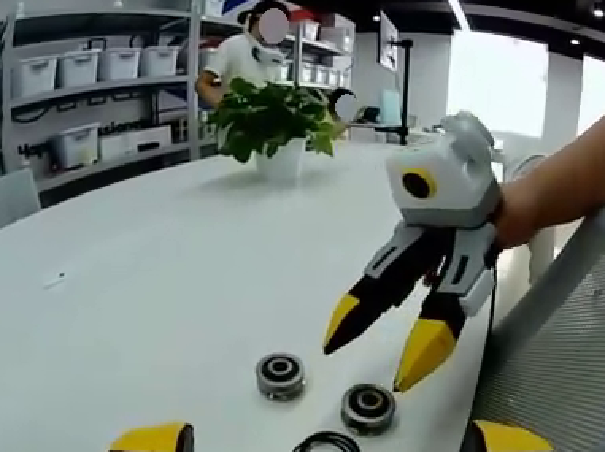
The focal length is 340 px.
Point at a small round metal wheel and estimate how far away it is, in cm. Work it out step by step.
Location: (278, 371)
Endpoints: (256, 377), (304, 377)
Size in the image = 304 - 256 = 48 px
Actual size ≈ 3.9 cm
Depth = focal length * actual size / size in the image = 340 * 3.9 / 48 = 27.6 cm
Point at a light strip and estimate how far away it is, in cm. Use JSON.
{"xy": [454, 3], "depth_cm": 306.9}
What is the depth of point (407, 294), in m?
0.28
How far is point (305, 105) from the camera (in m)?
0.82
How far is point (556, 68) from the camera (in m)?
3.83
